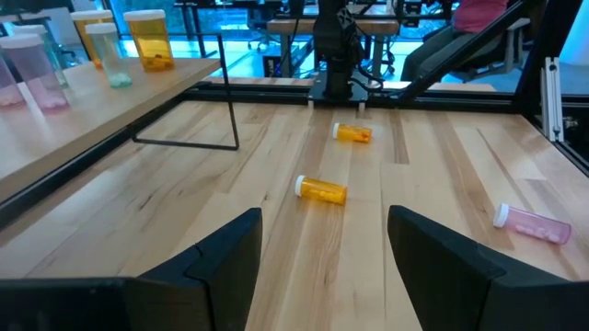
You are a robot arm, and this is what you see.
<question>Assuming the pink bottle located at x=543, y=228 stays put, should the white cap located at x=140, y=15 be carried down or up in the picture to reach it?
A: down B: up</question>
<answer>A</answer>
<question>gripper left of the pink bottle?
A: No B: Yes</question>
<answer>B</answer>
<question>From the white cap located at x=140, y=15, is the gripper toward the right or left edge of the image?
A: left B: right</question>
<answer>B</answer>
<question>Would 13cm of travel straight ahead put the fingertips short of the white cap located at x=140, y=15?
A: No B: Yes</question>
<answer>B</answer>
